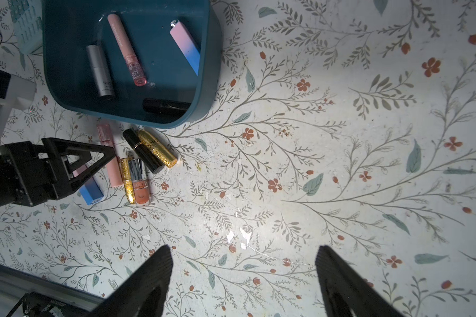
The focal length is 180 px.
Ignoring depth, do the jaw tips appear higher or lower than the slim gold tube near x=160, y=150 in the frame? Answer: In the frame, the jaw tips appear lower than the slim gold tube near x=160, y=150.
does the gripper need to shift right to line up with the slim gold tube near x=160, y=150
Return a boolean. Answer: false
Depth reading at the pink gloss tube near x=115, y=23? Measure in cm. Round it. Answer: Roughly 26 centimeters from the viewpoint.
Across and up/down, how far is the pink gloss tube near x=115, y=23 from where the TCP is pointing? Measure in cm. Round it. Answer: About 19 centimeters to the left and 13 centimeters up.
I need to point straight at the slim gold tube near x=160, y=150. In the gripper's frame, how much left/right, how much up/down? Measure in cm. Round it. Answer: To line the gripper up with the slim gold tube near x=160, y=150 in its own frame, it should move 13 centimeters to the left and 3 centimeters down.
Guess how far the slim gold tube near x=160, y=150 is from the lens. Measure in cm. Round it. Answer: That's 27 centimeters.
